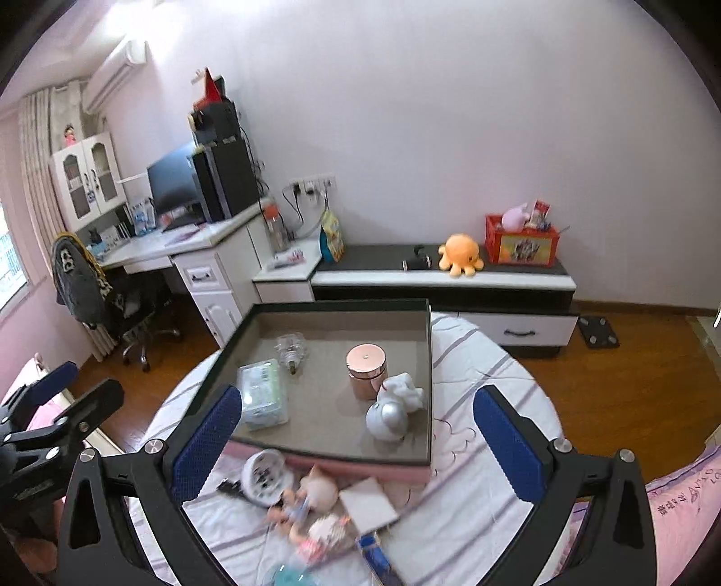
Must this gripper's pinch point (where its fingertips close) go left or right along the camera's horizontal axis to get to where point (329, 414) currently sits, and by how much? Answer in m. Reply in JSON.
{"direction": "left", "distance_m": 0.032}

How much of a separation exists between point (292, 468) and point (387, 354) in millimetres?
204

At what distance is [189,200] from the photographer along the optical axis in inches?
52.02

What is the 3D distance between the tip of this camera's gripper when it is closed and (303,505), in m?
0.173

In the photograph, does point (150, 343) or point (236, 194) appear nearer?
point (236, 194)

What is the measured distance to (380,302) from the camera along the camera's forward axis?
15.71 inches

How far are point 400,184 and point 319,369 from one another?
111.2 cm

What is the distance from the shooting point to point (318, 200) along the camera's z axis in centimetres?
134.5

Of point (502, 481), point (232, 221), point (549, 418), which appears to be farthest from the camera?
point (232, 221)

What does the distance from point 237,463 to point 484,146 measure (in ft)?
4.540

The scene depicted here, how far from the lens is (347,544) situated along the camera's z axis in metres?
0.192

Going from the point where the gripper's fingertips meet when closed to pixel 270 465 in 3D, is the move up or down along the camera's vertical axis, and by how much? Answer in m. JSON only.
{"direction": "down", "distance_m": 0.113}

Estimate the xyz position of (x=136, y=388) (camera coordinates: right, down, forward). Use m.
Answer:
(-1.431, 0.521, 1.346)

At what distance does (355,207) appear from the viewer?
1.340 m

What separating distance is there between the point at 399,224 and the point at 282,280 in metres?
0.638

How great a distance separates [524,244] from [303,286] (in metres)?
0.999

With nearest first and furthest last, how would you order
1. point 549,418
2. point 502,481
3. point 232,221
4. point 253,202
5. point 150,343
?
point 502,481
point 549,418
point 232,221
point 253,202
point 150,343

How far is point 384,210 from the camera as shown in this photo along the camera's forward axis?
4.324ft

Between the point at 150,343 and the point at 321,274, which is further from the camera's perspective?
the point at 150,343

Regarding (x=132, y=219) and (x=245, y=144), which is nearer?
(x=245, y=144)

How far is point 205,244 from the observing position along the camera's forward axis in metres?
1.008

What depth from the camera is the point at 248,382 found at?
0.332m

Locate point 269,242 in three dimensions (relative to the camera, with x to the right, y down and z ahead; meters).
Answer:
(-0.454, -0.351, 1.395)

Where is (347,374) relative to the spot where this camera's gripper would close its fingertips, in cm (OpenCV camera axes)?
(-1.1, 5.1, 23.6)

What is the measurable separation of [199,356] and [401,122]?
170.5 centimetres

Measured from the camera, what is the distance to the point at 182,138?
1.237m

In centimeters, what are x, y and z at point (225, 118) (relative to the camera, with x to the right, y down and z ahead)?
(-61.9, -91.2, 99.0)
